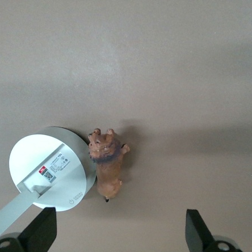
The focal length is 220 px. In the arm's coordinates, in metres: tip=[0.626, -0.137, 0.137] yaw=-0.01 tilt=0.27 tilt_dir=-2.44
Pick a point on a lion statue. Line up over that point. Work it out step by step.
Lion statue: pixel (107, 163)
Where the gripper would land: (148, 157)
Offset right in the picture ≈ -0.036 m
Offset up in the picture ≈ 0.015 m, after correcting for the viewing angle (in raw pixels, the point is below the landing spot)
Picture right, in the arm's axes = (cos(yaw), sin(yaw)) = (cos(-0.01), sin(-0.01)) = (1.000, -0.010)
Picture up, in the arm's axes = (-sin(yaw), cos(yaw)) = (0.010, 1.000)
Move = offset right × picture right + offset up × picture up = -0.036 × (1.000, -0.010) + 0.015 × (0.010, 1.000) = (-0.036, 0.015) m
Goal = tip + move = (0.626, -0.137) + (-0.036, 0.015) = (0.590, -0.122) m
Length of the move = √((-0.036)² + 0.015²) = 0.039 m
Lined up already (within 0.02 m)? 0.039 ≥ 0.02, so no
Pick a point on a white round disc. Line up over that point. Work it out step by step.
White round disc: pixel (51, 167)
Where the gripper would land: (148, 157)
Offset right in the picture ≈ -0.134 m
Offset up in the picture ≈ -0.014 m
Picture right, in the arm's axes = (cos(yaw), sin(yaw)) = (cos(-0.01), sin(-0.01)) = (1.000, -0.010)
Picture up, in the arm's axes = (-sin(yaw), cos(yaw)) = (0.010, 1.000)
Move = offset right × picture right + offset up × picture up = -0.134 × (1.000, -0.010) + (-0.014) × (0.010, 1.000) = (-0.134, -0.013) m
Goal = tip + move = (0.626, -0.137) + (-0.134, -0.013) = (0.492, -0.150) m
Length of the move = √((-0.134)² + (-0.013)²) = 0.135 m
Lined up already (within 0.02 m)? 0.135 ≥ 0.02, so no
